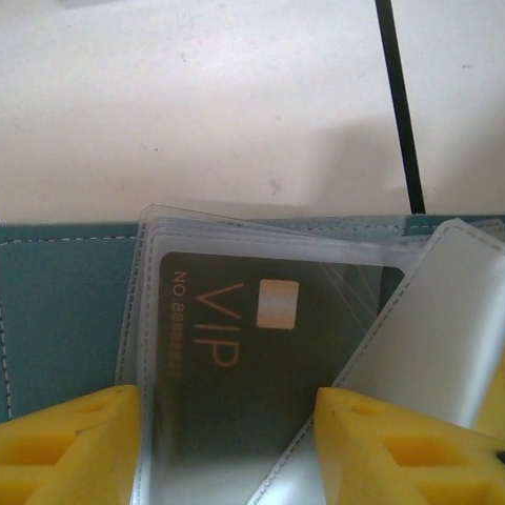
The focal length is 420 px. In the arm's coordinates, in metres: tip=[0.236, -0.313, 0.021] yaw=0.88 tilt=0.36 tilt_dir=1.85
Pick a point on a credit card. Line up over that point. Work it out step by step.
Credit card: pixel (236, 347)
Spot straight below the gripper: (228, 403)
Offset right in the picture ≈ 0.002 m
Offset up in the picture ≈ 0.012 m
Picture right, in the arm's axes = (cos(yaw), sin(yaw)) = (cos(0.88), sin(0.88)) = (0.637, 0.771)
Picture up, in the arm's axes = (-sin(yaw), cos(yaw)) = (-0.771, 0.637)
Move = offset right * picture right + offset up * picture up = 0.002 * (0.637, 0.771) + 0.012 * (-0.771, 0.637) = (-0.008, 0.009) m
New position = tip + move = (0.236, -0.313) + (-0.008, 0.009) = (0.228, -0.304) m
Distance to move = sqrt((-0.008)^2 + 0.009^2) = 0.012 m
Already lined up (within 0.02 m)? 0.012 < 0.02, so yes
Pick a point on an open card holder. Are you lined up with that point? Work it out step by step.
Open card holder: pixel (57, 316)
Spot straight below the gripper: (228, 403)
Offset right in the picture ≈ -0.037 m
Offset up in the picture ≈ 0.020 m
Picture right, in the arm's axes = (cos(yaw), sin(yaw)) = (cos(0.88), sin(0.88)) = (0.637, 0.771)
Picture up, in the arm's axes = (-sin(yaw), cos(yaw)) = (-0.771, 0.637)
Move = offset right * picture right + offset up * picture up = -0.037 * (0.637, 0.771) + 0.020 * (-0.771, 0.637) = (-0.039, -0.016) m
New position = tip + move = (0.236, -0.313) + (-0.039, -0.016) = (0.197, -0.329) m
Distance to move = sqrt((-0.039)^2 + (-0.016)^2) = 0.042 m
Lined up (within 0.02 m)? 0.042 >= 0.02, so no
